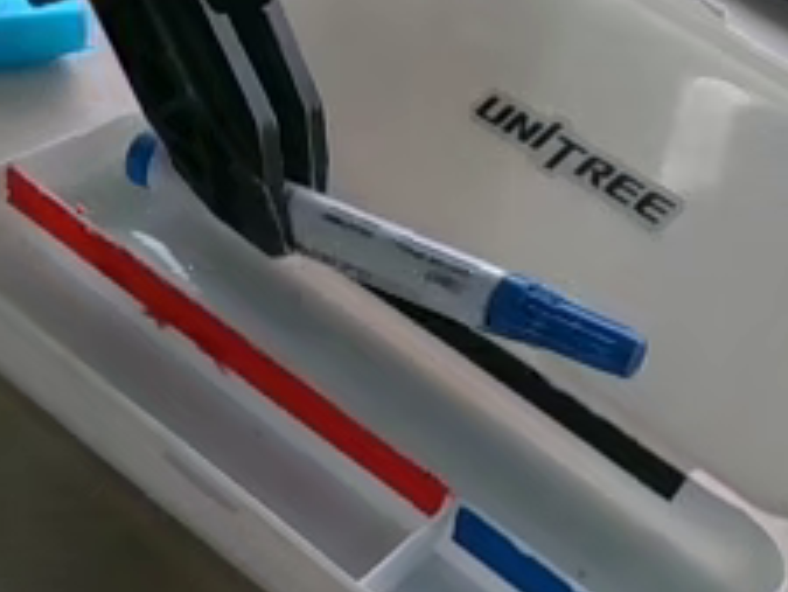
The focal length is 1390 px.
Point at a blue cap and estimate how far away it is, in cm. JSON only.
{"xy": [530, 313], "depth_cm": 27.0}
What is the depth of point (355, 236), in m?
0.285
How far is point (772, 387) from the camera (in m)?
0.293
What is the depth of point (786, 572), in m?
0.305
